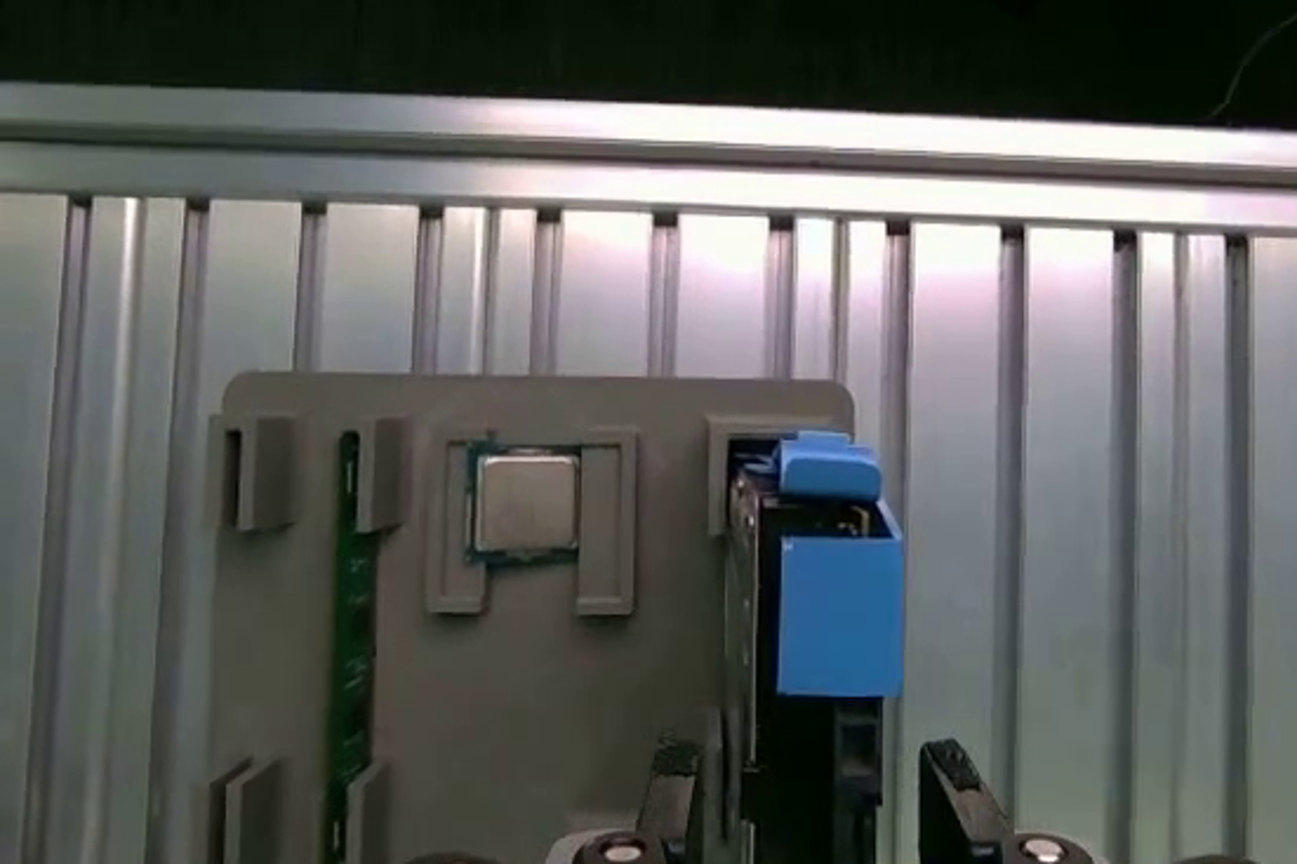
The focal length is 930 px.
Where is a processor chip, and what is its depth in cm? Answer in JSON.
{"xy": [526, 502], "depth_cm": 29.0}
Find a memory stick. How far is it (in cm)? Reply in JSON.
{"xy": [356, 594], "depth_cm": 28.2}
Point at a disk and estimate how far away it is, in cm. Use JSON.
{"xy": [801, 733], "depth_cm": 15.6}
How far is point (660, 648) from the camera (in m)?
0.298
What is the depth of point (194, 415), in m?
0.305
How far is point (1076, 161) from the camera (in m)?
0.318
